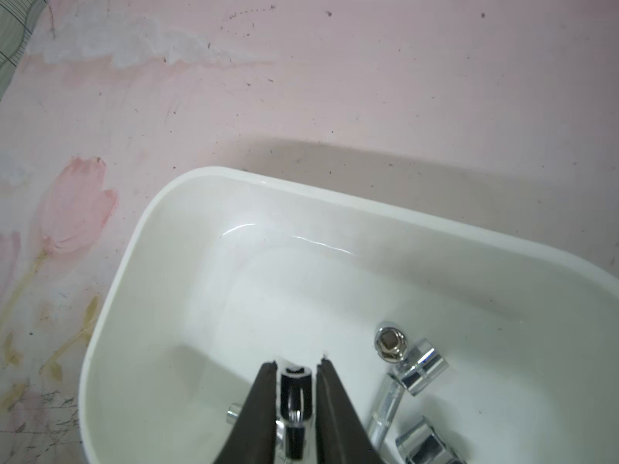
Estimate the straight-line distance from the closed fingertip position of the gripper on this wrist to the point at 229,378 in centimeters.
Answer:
11.7

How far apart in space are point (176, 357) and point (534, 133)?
28.3cm

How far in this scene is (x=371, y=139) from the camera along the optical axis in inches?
7.85

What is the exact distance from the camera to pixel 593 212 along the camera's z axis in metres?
0.16

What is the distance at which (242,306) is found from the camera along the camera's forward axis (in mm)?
197

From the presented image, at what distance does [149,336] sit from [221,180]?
0.11 meters

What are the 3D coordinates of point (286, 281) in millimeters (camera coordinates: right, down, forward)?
(-18, 34, 192)

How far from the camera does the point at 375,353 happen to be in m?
0.17

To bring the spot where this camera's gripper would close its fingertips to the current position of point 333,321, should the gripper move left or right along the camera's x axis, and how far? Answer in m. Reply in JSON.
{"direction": "right", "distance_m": 0.022}

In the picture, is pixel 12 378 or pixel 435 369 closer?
pixel 435 369

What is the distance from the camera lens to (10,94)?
1.181 feet

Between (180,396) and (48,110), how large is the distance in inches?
15.49

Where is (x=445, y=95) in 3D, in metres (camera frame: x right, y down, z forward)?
(0.098, -0.092, 0.194)

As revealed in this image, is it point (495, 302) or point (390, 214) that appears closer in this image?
point (390, 214)

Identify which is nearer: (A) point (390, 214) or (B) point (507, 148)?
(A) point (390, 214)

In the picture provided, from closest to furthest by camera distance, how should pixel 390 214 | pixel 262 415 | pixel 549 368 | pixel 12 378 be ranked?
pixel 262 415 < pixel 390 214 < pixel 549 368 < pixel 12 378

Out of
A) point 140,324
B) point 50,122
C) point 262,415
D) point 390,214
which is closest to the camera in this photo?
point 262,415

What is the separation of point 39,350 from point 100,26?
0.39 m

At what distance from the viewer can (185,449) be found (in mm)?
157

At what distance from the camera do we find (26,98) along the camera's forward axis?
1.133 ft

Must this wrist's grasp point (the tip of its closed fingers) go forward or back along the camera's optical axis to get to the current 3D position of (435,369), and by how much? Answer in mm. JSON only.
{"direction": "forward", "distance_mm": 49}

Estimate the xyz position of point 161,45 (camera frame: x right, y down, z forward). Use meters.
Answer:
(-0.175, -0.205, 0.292)

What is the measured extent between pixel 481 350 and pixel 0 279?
46.6 cm

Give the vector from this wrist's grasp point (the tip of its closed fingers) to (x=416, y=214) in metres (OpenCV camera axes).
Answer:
(0.051, -0.056, 0.019)

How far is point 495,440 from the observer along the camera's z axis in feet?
0.47

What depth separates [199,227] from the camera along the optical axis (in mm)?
183

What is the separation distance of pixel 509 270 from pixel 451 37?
17.6cm
